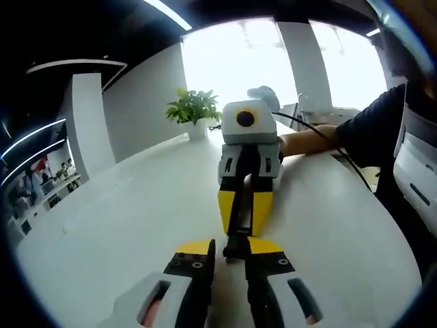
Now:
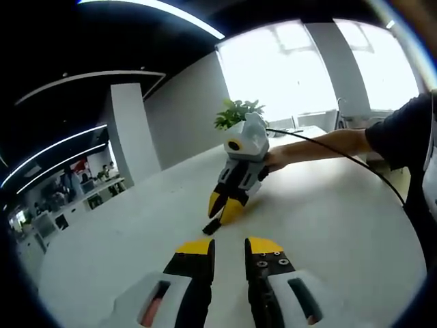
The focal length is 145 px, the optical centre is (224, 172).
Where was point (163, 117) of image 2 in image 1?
[120, 109]
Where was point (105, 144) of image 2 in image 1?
[64, 140]
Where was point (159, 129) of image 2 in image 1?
[115, 122]
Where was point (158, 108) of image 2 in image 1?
[115, 101]
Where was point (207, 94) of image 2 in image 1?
[166, 86]
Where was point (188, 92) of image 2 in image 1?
[146, 84]
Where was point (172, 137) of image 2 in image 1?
[128, 131]
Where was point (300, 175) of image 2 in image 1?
hidden
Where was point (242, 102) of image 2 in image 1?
[196, 92]
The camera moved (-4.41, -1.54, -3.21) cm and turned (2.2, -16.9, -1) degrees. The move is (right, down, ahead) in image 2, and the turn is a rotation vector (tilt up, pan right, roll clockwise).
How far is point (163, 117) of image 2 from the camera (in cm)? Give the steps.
In image 1: (120, 109)
Lens distortion: too large to triangulate
Estimated depth ≈ 305.4 cm
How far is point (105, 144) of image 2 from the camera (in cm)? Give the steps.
In image 1: (64, 140)
Lens distortion: too large to triangulate
Estimated depth ≈ 369.9 cm
